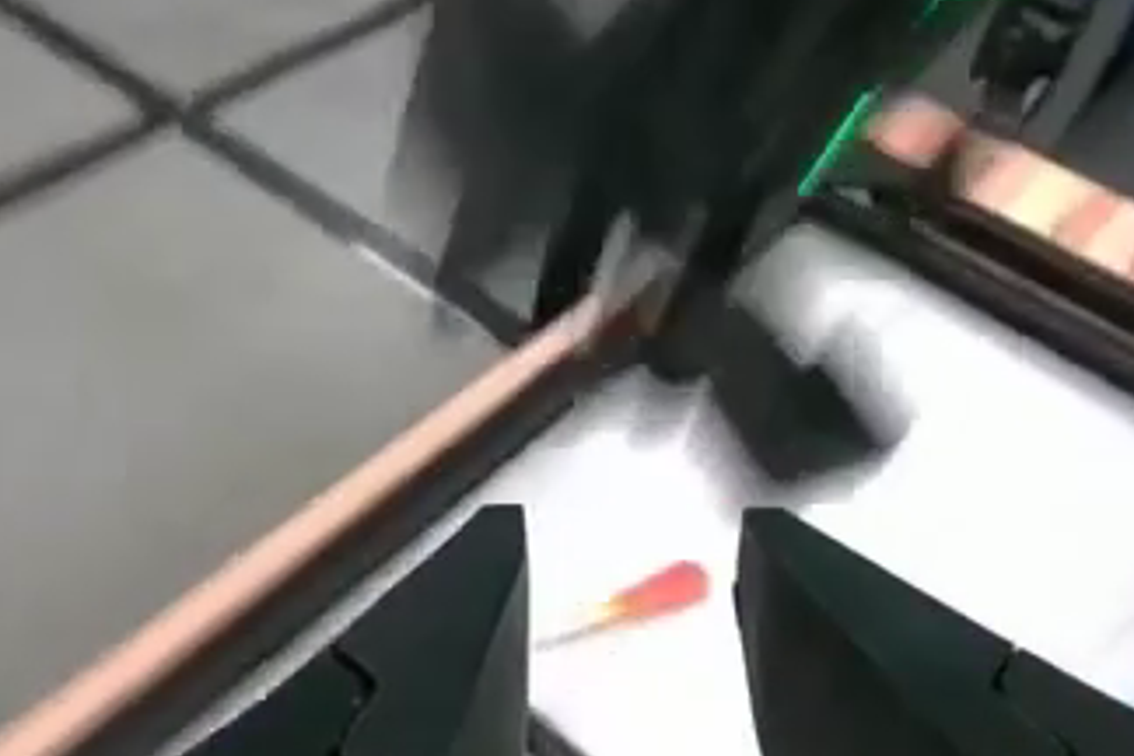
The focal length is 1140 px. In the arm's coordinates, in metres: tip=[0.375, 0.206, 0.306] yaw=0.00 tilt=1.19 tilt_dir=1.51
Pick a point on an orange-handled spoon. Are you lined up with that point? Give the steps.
Orange-handled spoon: at (621, 607)
Going straight down, the gripper lands: below the image
Offset right in the image ≈ 0.068 m
Offset up in the image ≈ 0.212 m
Image right, in the arm's axes = (cos(yaw), sin(yaw)) = (cos(0.00), sin(0.00)) = (1.000, 0.000)
Image up, in the arm's axes = (-sin(yaw), cos(yaw)) = (0.000, 1.000)
Move = offset right × image right + offset up × image up = 0.068 × (1.000, 0.000) + 0.212 × (0.000, 1.000) = (0.068, 0.212) m
Target = tip + move = (0.375, 0.206) + (0.068, 0.212) = (0.443, 0.418) m
Distance to move = √(0.068² + 0.212²) = 0.223 m
Lined up (within 0.02 m)? 0.223 ≥ 0.02, so no
